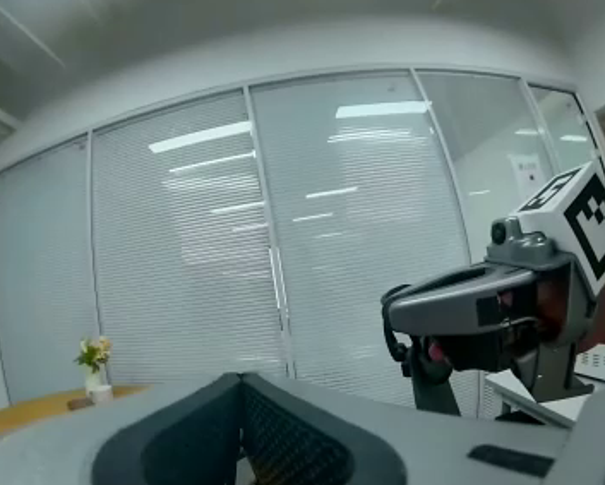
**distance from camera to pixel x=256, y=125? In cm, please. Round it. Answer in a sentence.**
The camera is separated from pixel x=256, y=125 by 147 cm.

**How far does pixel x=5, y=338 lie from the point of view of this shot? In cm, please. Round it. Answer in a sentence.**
Along the camera's viewing axis, pixel x=5, y=338 is 107 cm out.

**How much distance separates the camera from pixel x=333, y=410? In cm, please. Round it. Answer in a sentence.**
The depth of pixel x=333, y=410 is 7 cm.

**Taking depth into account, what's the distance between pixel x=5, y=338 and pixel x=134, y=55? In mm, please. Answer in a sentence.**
The vector from pixel x=5, y=338 to pixel x=134, y=55 has a length of 2454 mm.

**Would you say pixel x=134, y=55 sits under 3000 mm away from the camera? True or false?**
true

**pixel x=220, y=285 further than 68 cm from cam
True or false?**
true

